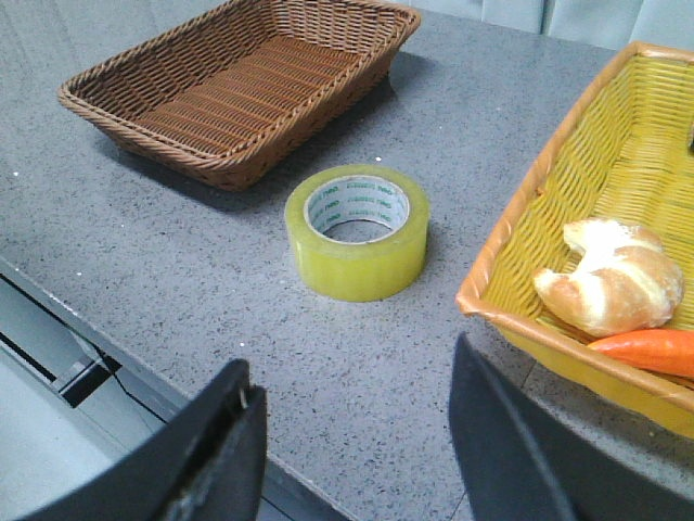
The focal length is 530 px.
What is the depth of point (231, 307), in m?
0.407
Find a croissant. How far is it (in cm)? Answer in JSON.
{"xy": [625, 287], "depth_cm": 32.7}
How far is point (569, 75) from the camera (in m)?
0.626
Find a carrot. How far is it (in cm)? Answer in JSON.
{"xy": [656, 350], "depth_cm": 31.6}
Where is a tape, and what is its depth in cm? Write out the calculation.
Pixel: (370, 270)
Edges: (287, 233), (426, 233)
Apparent size = 426 − 287 = 139 px
Actual size ≈ 10.3 cm
Depth = focal length × actual size / apparent size = 530 × 10.3 / 139 = 39.3 cm
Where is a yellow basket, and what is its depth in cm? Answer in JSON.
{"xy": [618, 160], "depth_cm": 49.1}
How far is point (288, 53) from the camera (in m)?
0.677
